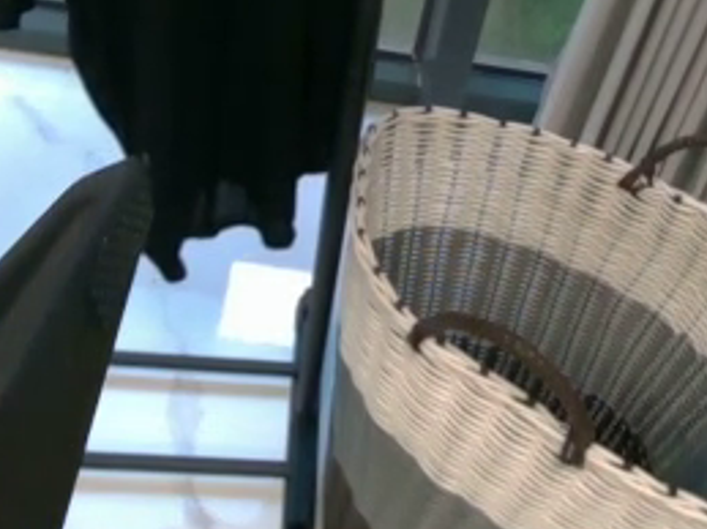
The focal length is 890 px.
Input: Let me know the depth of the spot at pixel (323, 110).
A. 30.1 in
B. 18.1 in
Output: A.
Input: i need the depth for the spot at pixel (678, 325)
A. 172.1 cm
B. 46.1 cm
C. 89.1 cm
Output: C.
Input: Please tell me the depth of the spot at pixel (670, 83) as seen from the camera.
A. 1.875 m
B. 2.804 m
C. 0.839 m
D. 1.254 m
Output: D.
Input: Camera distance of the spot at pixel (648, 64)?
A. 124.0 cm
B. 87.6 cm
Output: A.
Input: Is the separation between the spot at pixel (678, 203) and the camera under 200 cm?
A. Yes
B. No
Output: A.
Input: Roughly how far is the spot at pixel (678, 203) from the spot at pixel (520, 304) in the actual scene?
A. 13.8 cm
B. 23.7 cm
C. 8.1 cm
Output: B.
